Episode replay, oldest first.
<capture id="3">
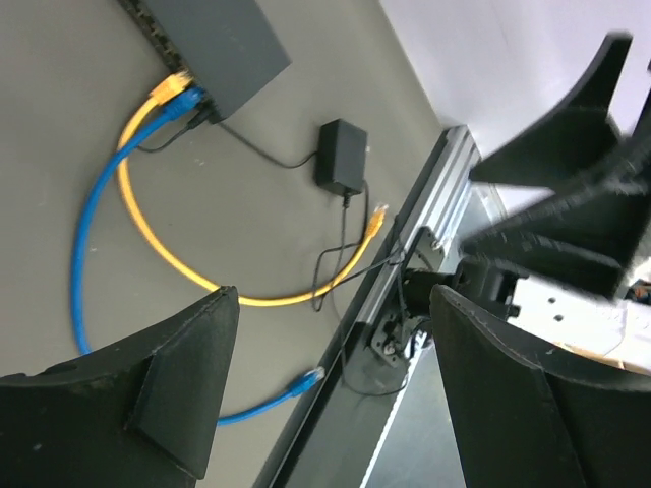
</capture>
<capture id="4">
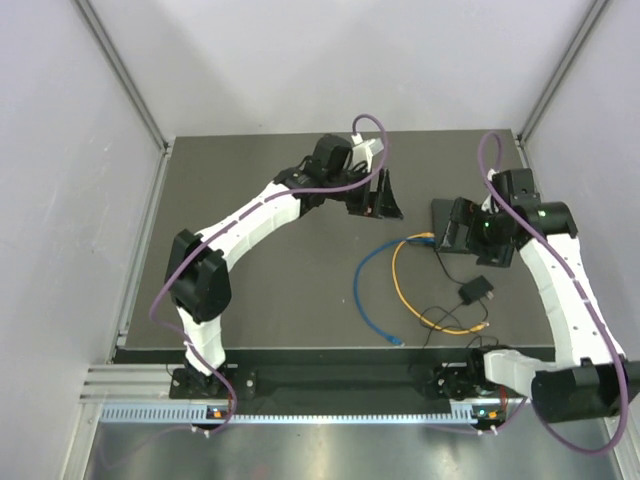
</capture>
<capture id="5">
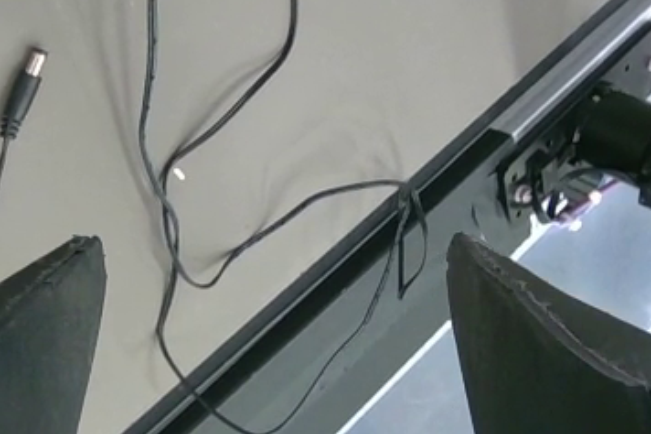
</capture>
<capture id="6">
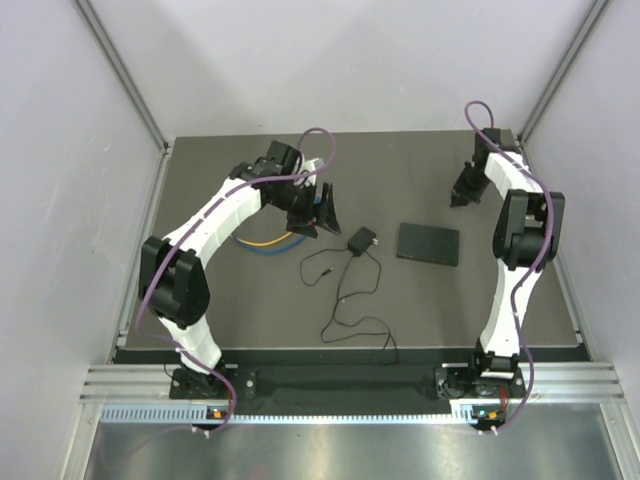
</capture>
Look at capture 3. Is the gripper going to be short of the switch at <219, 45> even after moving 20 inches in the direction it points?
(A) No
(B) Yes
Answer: (A)
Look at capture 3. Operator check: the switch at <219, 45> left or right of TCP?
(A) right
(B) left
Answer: (B)
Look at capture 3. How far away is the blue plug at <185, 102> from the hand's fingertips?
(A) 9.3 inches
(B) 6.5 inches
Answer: (A)
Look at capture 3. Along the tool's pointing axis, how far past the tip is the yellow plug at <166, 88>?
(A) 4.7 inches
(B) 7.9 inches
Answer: (B)
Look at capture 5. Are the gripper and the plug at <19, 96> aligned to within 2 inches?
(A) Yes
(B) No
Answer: (B)
